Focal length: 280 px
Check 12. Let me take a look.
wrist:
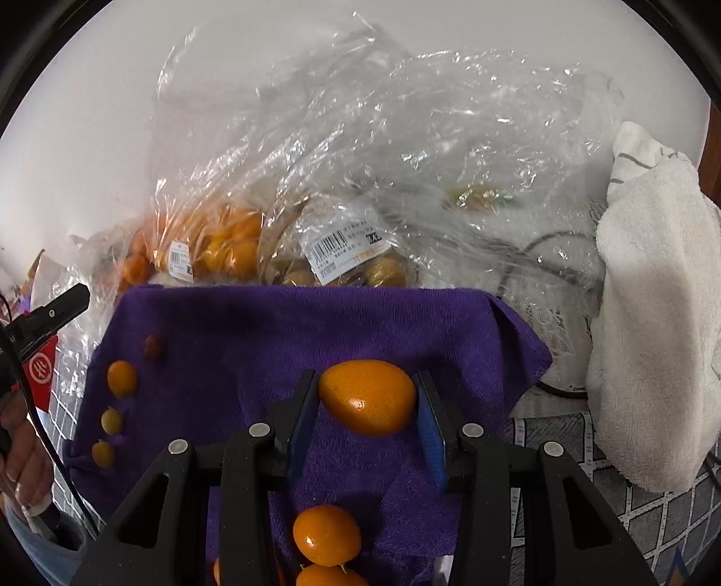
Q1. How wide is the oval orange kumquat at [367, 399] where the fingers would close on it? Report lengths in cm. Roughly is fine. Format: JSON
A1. {"result_cm": 4}

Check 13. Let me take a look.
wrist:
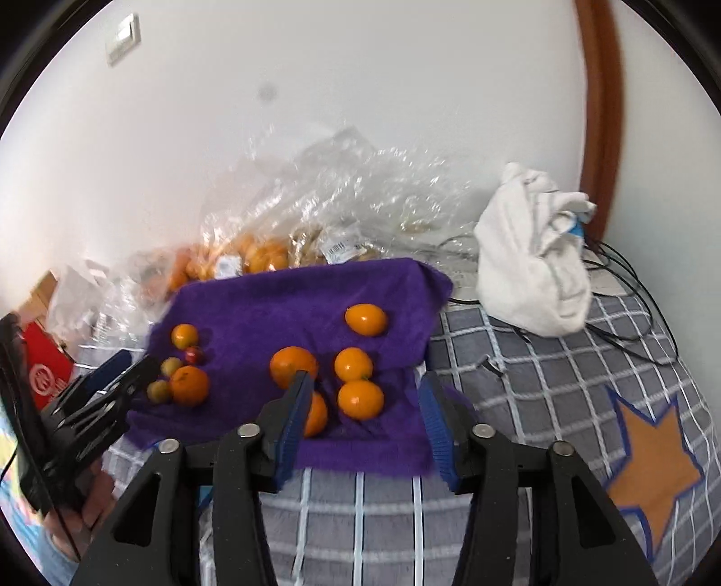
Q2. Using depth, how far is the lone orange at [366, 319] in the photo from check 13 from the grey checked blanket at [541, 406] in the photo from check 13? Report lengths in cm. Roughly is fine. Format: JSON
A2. {"result_cm": 18}

